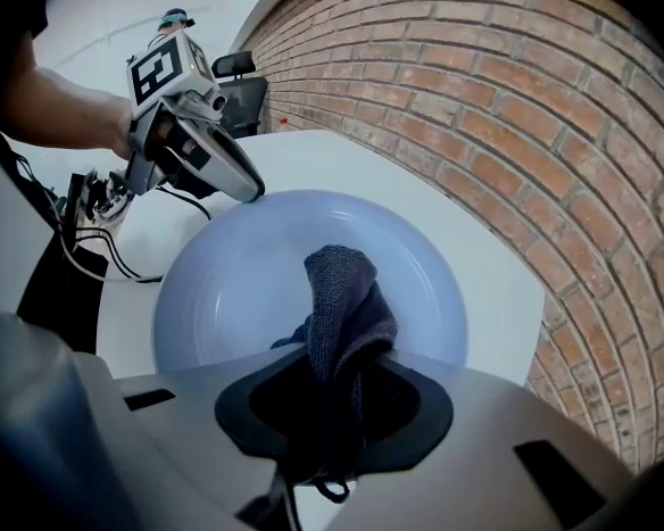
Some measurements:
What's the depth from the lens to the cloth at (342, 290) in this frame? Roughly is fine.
9 cm
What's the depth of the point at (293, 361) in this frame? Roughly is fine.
8 cm
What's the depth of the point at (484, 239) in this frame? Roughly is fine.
25 cm
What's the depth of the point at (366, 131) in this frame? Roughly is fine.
41 cm
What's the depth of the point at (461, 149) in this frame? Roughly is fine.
24 cm
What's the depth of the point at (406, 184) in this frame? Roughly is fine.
32 cm
